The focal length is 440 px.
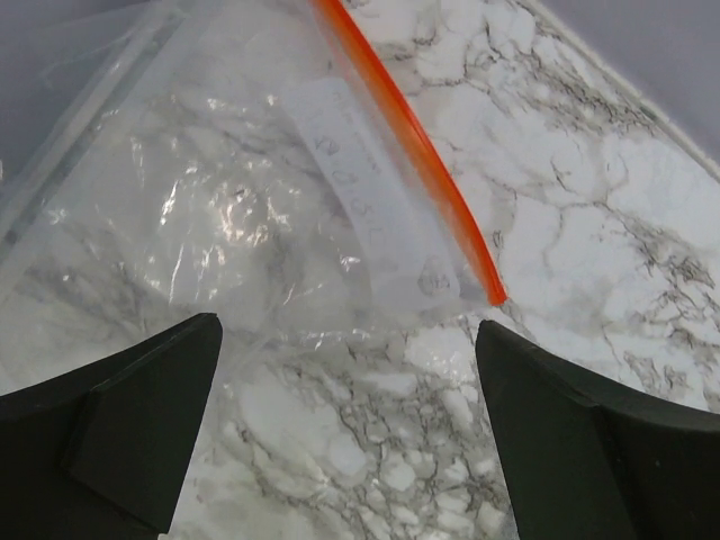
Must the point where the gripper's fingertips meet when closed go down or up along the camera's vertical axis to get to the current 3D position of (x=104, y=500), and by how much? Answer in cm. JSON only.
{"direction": "down", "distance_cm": 2.5}

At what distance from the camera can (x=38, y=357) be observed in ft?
0.922

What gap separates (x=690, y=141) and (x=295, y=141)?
1.052 feet

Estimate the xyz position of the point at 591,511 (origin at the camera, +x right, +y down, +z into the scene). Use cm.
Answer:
(3.9, 4.0, 7.4)

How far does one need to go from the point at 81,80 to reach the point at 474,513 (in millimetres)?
422

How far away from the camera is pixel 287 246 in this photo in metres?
0.305

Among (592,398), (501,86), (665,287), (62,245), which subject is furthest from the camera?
(665,287)

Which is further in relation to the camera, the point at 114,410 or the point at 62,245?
the point at 62,245

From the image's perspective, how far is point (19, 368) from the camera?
28.0 cm

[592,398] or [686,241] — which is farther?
[686,241]

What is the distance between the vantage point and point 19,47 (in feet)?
0.796

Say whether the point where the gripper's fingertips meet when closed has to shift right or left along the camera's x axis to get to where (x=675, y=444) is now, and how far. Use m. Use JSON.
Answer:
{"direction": "right", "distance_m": 0.046}

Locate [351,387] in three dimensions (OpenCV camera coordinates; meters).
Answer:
(-0.008, 0.081, 0.319)

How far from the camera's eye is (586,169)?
0.343 m

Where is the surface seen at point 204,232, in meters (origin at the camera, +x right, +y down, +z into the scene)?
(-0.107, -0.029, 0.295)

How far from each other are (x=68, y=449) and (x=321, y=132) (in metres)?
0.265

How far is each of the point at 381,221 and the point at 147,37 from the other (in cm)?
20.2

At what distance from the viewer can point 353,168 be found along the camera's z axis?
12.23 inches

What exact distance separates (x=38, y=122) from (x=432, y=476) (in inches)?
14.55

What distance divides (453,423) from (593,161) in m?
0.231

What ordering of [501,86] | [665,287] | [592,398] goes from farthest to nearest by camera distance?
[665,287], [501,86], [592,398]

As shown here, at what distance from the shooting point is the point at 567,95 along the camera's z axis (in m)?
0.337

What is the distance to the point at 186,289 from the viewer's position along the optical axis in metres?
0.295

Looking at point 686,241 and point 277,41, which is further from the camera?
point 686,241

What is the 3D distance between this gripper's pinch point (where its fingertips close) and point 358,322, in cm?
16.9

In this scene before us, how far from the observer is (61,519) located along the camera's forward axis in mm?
75

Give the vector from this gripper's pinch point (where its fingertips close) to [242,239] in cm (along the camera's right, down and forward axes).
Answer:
(-7.6, -4.3, 15.1)
